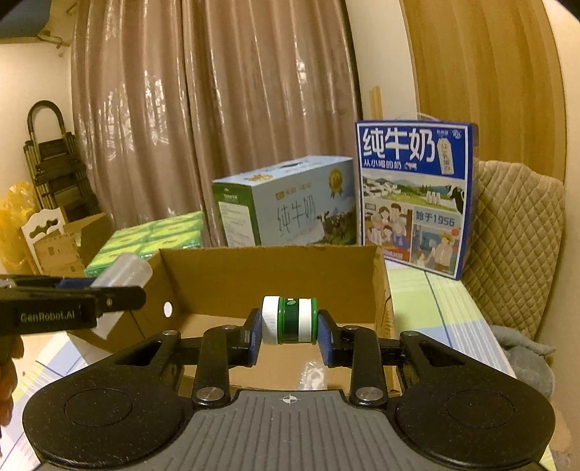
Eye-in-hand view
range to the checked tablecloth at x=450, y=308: 0.371m
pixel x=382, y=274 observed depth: 0.264m
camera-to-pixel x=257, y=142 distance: 1.338m
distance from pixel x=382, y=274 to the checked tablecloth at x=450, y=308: 0.205m
